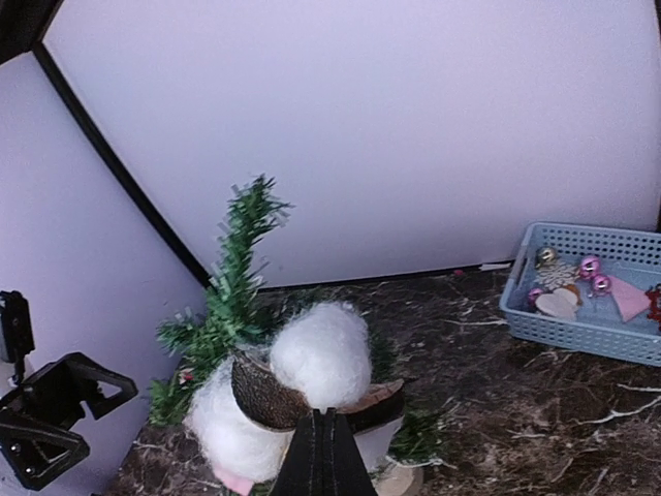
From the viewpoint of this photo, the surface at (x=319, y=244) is 81.7 cm away.
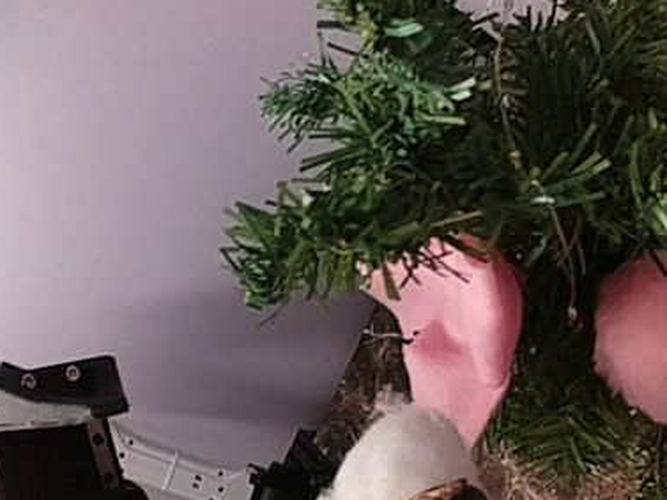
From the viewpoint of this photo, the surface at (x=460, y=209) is 13.1 cm away.
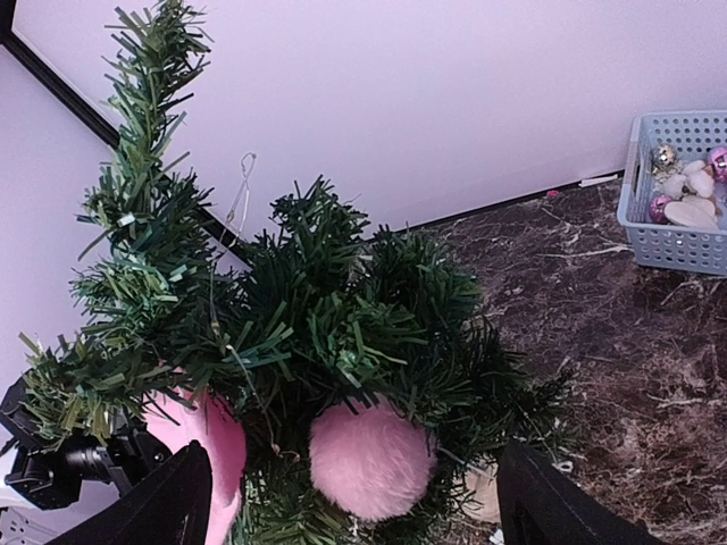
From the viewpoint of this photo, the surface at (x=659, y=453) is 25.6 cm away.
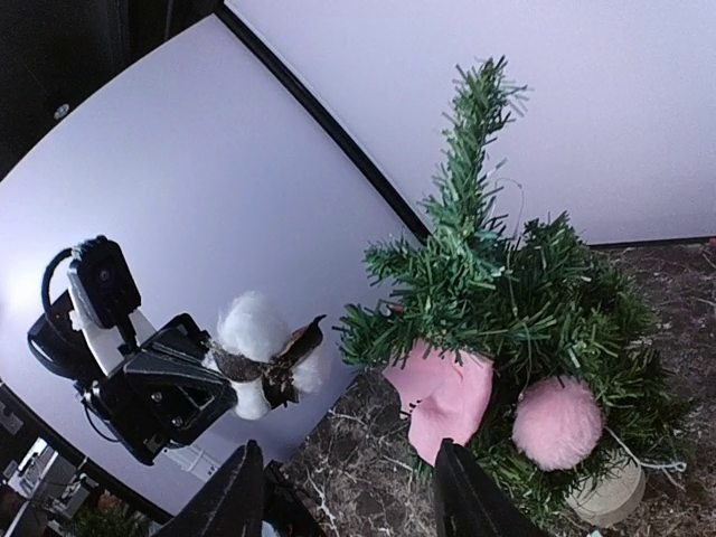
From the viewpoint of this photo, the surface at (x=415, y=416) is 20.6 cm away.
